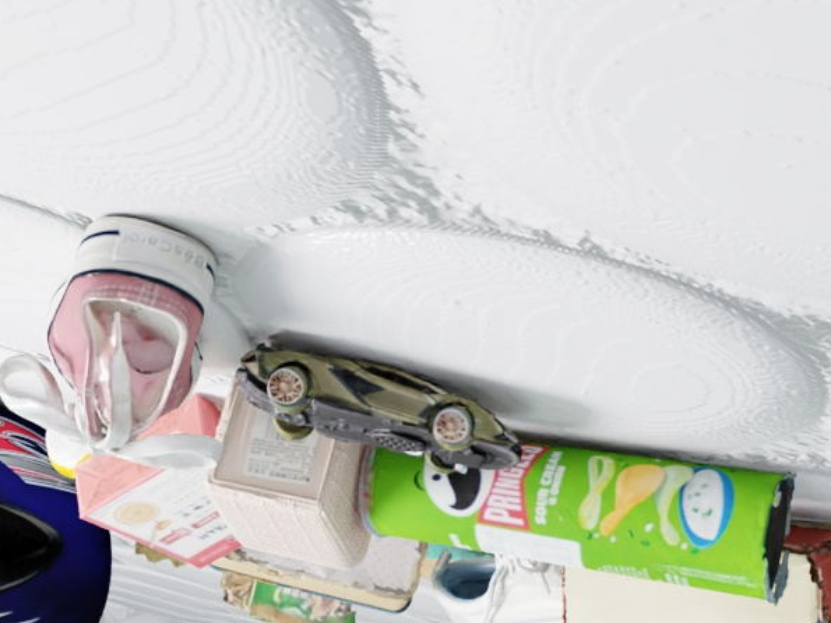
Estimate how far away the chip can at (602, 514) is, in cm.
72.1
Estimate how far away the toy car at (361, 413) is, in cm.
68.2
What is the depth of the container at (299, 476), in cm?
77.2
